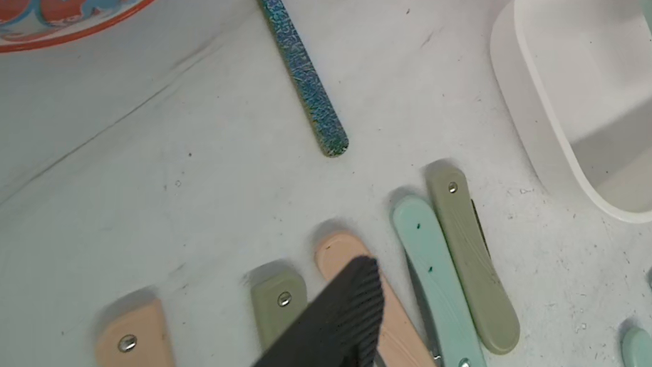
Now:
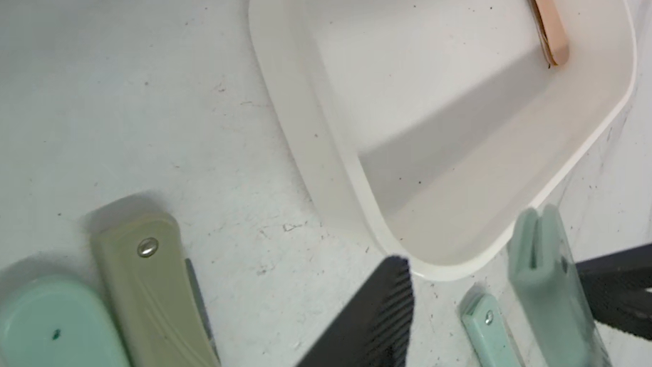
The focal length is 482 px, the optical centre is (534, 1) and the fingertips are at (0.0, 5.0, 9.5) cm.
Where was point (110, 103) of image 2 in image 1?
[427, 106]
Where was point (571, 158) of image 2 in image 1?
out of view
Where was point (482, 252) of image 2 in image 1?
out of view
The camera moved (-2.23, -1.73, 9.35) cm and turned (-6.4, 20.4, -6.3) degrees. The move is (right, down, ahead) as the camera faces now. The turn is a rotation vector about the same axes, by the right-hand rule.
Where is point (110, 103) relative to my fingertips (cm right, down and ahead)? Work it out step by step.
Match in image 1: (427, 106)
Lens distortion: small
Without the rotation = (427, 106) rotated by (6.4, -20.4, 6.3) degrees = (216, 38)
Shift in x = 216 - 110 = 106 px
Pixels from centre = 216 - 534 = -318 px
Depth = (focal length * move right - pixels from centre * move ahead) / shift = (482 * (-2.23) - (-318) * 9.35) / 106 = (-1074.86 - (-2973.3)) / 106 = 1898.44 / 106 = 17.9 cm
Right of the camera ~ -15.9 cm
Down from the camera ~ 3.6 cm
From the fingertips = (right, down, depth) - fingertips = (-15.9, 3.6, 17.9) - (0.0, 5.0, 9.5) = (-15.9, -1.4, 8.4) cm
Would closing now pinch that exact spot? no
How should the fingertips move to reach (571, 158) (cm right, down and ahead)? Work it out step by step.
Match in image 1: out of view, so can't triangulate
Estimated depth ~ 27.2 cm
Right of the camera ~ 2.1 cm
Down from the camera ~ 8.3 cm
From the fingertips = (right, down, depth) - fingertips = (2.1, 8.3, 27.2) - (0.0, 5.0, 9.5) = (2.1, 3.3, 17.7) cm
Would closing now pinch that exact spot? no
